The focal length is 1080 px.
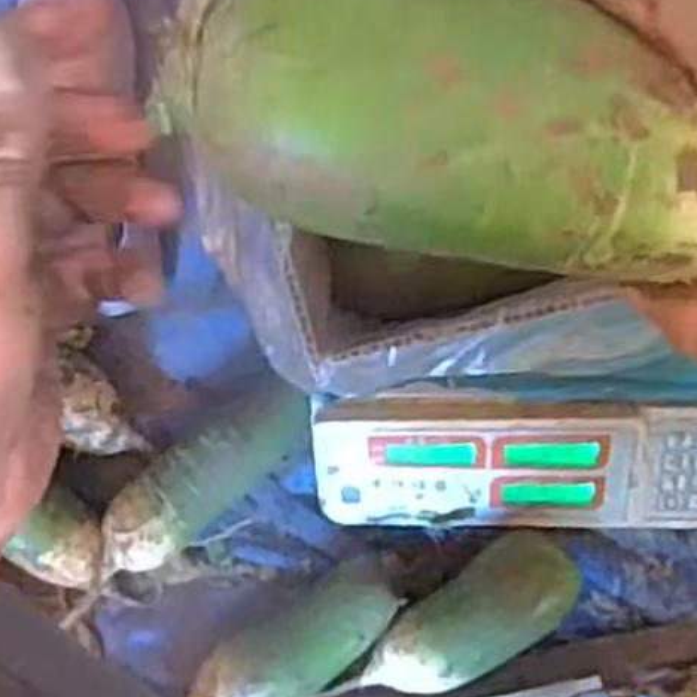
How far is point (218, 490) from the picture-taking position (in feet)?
2.23

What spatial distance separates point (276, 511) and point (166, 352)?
0.13 meters

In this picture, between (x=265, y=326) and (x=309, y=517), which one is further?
(x=309, y=517)

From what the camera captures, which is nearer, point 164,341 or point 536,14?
point 536,14

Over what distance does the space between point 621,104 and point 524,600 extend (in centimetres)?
50.1

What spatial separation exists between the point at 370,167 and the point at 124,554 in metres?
0.49

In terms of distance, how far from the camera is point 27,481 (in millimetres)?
254

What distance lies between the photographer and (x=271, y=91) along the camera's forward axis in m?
0.22

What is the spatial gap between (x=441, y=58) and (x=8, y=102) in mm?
90

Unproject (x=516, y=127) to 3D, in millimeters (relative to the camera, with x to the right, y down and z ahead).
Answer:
(34, -45, 223)

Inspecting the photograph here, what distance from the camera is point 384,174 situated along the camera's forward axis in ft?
0.74

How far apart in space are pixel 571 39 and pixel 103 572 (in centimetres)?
54.2

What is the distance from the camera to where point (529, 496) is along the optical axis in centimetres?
67.4

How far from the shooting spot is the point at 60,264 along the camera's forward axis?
0.28 meters

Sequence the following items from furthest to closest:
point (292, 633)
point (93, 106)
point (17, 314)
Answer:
point (292, 633) > point (93, 106) > point (17, 314)

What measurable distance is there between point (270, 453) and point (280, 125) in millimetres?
493

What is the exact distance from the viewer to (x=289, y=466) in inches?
28.21

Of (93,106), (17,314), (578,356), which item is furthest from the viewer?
(578,356)

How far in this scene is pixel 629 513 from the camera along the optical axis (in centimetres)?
68.2

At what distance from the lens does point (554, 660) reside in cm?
70.1

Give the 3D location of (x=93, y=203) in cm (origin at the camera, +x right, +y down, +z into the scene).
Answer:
(-6.9, -3.9, 28.6)

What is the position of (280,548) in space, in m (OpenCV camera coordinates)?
(-0.045, 0.132, 0.716)

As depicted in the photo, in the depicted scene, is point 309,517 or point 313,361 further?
point 309,517
